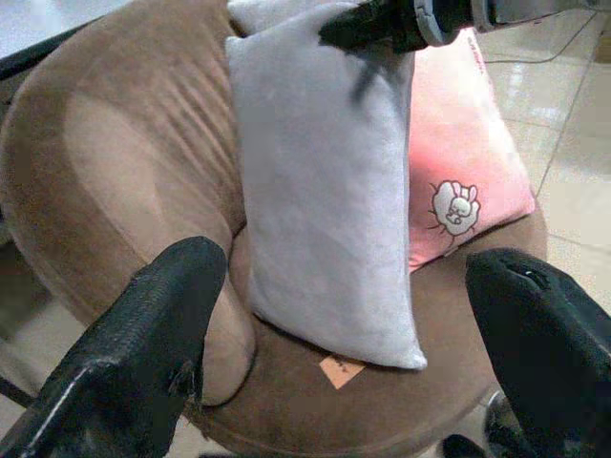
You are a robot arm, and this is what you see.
| distant one of the spot at pixel (514, 221), the spot at pixel (359, 286) | spot at pixel (514, 221) |
| camera distance the spot at pixel (28, 71) minus the spot at pixel (280, 190) (cm) | 12.2 |
| estimated depth of the spot at pixel (97, 133) (cm) | 46.9 |
| direct distance the spot at pixel (166, 218)–the spot at pixel (514, 221) (cm) | 56.3 |
| camera-to-spot at pixel (166, 218) distance (cm) | 47.5 |
| distance from camera to the spot at pixel (206, 92) (cm) | 61.3 |
